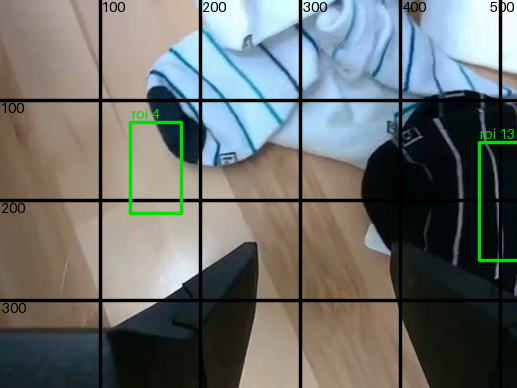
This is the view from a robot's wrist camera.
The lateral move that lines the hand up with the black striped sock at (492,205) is 8.4 centimeters right.
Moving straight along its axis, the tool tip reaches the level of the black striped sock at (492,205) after 5.5 centimeters.
